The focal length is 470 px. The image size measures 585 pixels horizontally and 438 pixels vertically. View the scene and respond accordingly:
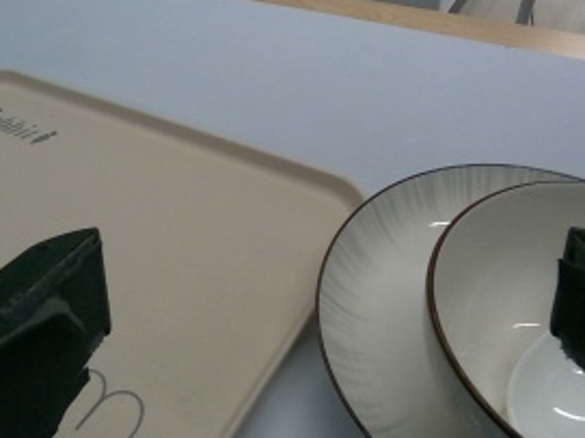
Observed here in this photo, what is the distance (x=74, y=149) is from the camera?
334 millimetres

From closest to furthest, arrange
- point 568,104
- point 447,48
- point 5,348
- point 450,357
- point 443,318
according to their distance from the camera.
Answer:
point 5,348
point 450,357
point 443,318
point 568,104
point 447,48

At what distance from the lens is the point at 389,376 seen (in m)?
0.197

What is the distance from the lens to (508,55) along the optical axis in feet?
1.313

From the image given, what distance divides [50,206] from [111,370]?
13.1 centimetres

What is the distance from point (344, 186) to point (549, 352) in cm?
14.1

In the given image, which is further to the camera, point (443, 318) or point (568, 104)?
point (568, 104)

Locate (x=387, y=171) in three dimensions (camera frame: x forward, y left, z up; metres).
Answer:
(0.303, -0.061, 0.031)

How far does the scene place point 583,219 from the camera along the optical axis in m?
0.181

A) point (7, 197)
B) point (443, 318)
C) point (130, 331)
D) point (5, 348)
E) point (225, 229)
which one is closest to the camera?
point (5, 348)

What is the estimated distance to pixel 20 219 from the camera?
28.6cm

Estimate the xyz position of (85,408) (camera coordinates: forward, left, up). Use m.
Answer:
(0.201, 0.089, -0.082)

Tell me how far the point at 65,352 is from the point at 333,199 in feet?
0.719

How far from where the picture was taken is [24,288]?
68 mm

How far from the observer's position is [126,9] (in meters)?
0.520

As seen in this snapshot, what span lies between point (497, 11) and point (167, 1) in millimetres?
1705

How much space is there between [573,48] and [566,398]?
1.282 ft

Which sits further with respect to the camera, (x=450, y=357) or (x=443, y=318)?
(x=443, y=318)

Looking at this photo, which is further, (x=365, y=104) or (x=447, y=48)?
(x=447, y=48)

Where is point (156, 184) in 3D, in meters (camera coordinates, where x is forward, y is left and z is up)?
(0.301, 0.088, 0.022)

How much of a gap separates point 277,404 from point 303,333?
35 mm

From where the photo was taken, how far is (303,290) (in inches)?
9.37

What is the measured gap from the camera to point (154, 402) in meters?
0.201
